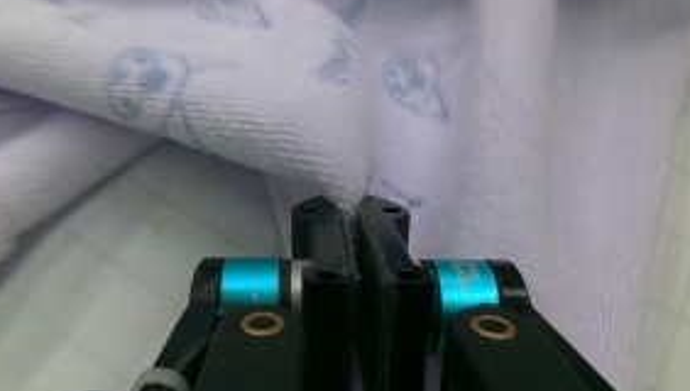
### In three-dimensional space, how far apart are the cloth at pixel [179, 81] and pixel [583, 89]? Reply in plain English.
Measured point to point, the cloth at pixel [179, 81] and pixel [583, 89] are 10.9cm apart.

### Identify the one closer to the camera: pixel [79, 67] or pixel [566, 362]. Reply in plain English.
Between pixel [79, 67] and pixel [566, 362], the one more in the foreground is pixel [566, 362].

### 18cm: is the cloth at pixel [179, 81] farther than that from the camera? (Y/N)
N.

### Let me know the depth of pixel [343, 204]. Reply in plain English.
Along the camera's viewing axis, pixel [343, 204] is 11.1cm out.

